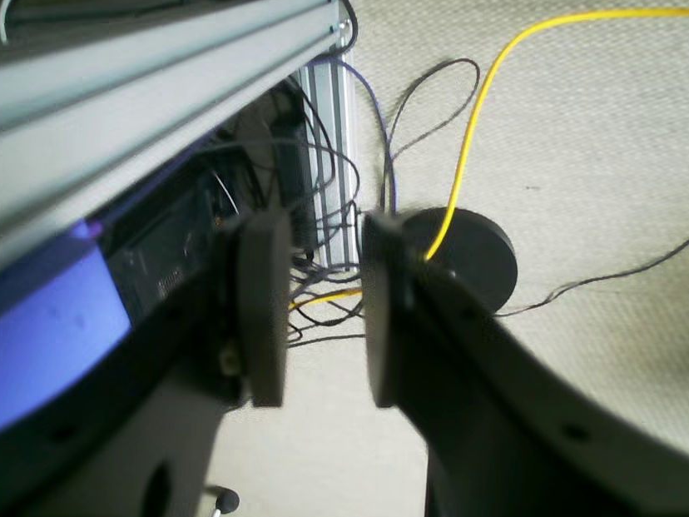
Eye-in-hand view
the camera and the spot at (x=453, y=290) more than 0.05 m apart? True or false? Answer: True.
What's the camera depth reading for the spot at (x=659, y=378)? Answer: Close to 0.768 m.
What's the camera depth reading for the spot at (x=317, y=91)? Answer: Around 0.605 m.
Looking at this photo, what's the depth of the spot at (x=180, y=220)? Answer: It's roughly 0.590 m from the lens.
